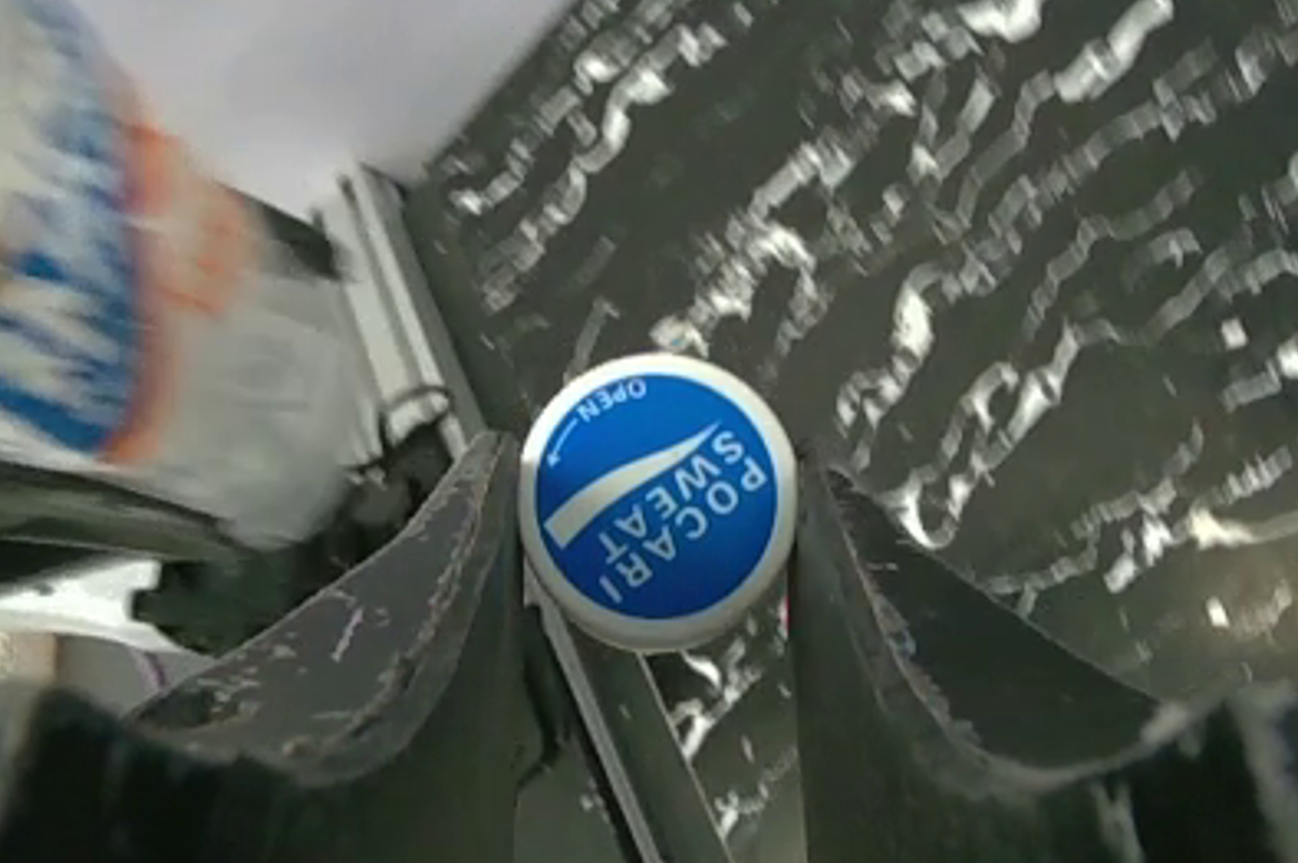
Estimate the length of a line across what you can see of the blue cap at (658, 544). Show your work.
True size ~ 3.0 cm
Edge pixels: (658, 357), (658, 650)
Apparent size = 650 - 357 = 293 px
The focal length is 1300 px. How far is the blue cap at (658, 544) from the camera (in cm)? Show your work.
Distance from the camera = focal length * true size / apparent size = 1300 * 3.0 / 293 = 13.3 cm
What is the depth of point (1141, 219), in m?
0.457
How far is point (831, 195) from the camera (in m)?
0.552
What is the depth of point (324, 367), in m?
0.258
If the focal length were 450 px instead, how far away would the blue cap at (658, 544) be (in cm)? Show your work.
Distance from the camera = focal length * true size / apparent size = 450 * 3.0 / 293 = 4.6 cm
